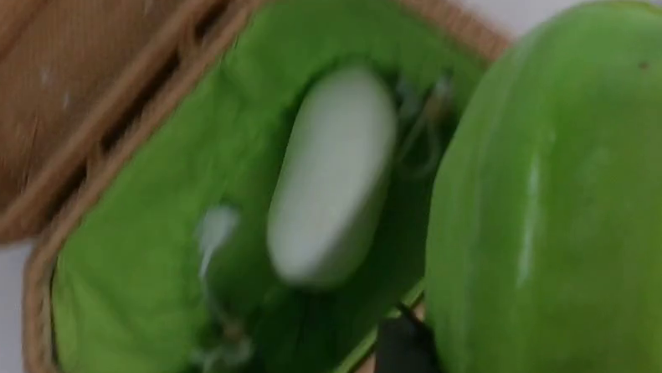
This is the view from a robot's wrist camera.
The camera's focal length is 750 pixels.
The spot at pixel (658, 370) has a depth from the camera of 8.3 centimeters.
By my estimate, the spot at pixel (320, 106) is 34.6 centimeters from the camera.
Checking the spot at pixel (330, 325) against the spot at pixel (623, 39), the one with less depth is the spot at pixel (623, 39).
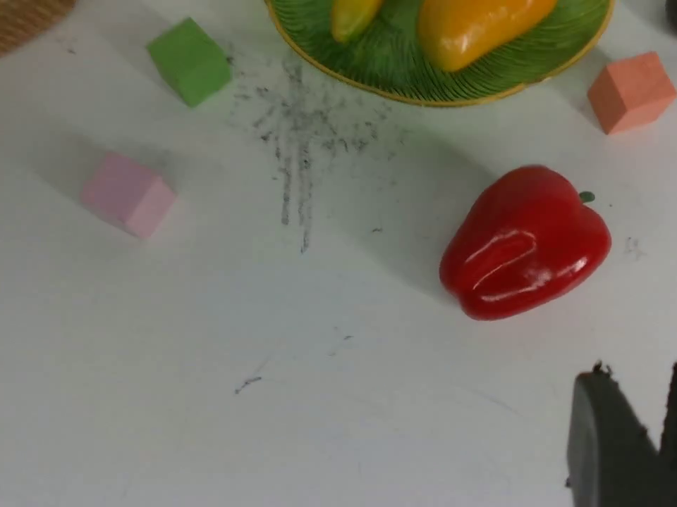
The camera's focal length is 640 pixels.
The spot at pixel (508, 357) has a depth from the camera of 37.8 centimeters.
By my estimate, the spot at pixel (110, 276) is 40.7 centimeters from the camera.
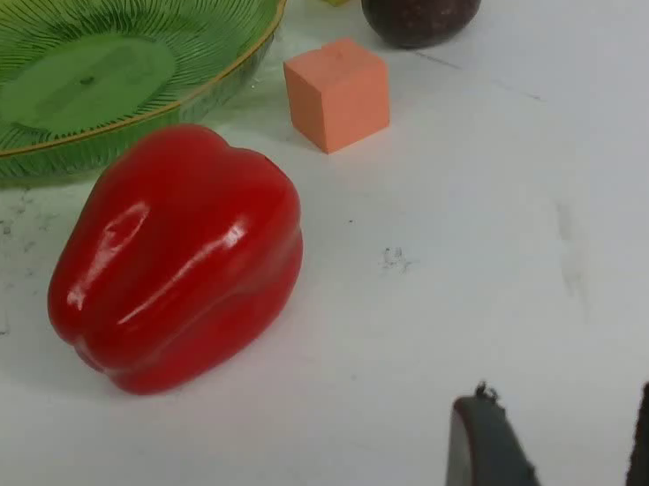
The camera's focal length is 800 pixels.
The spot at pixel (615, 338) has a depth from the camera of 28.2 centimeters.
By my estimate, the spot at pixel (588, 16) is 44.3 centimeters from the camera.
